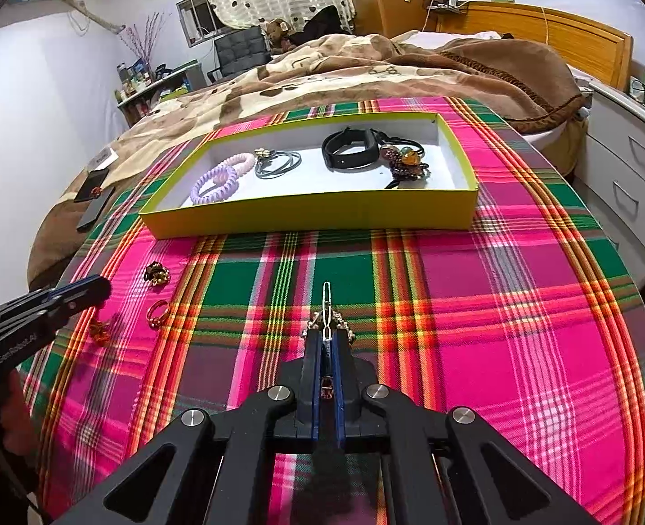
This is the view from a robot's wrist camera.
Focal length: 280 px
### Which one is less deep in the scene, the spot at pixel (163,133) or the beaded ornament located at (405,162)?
Pretty sure it's the beaded ornament located at (405,162).

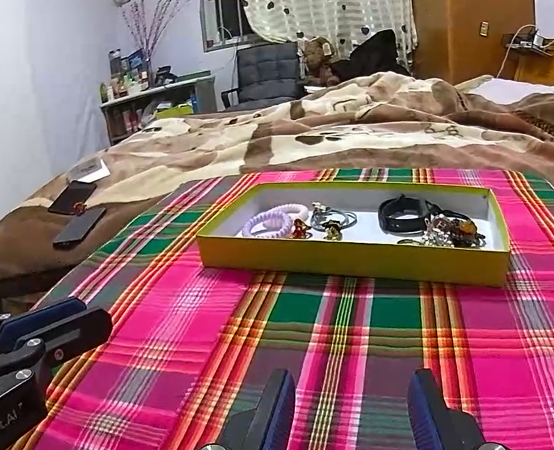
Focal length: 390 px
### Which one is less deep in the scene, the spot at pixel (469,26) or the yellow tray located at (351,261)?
Pretty sure it's the yellow tray located at (351,261).

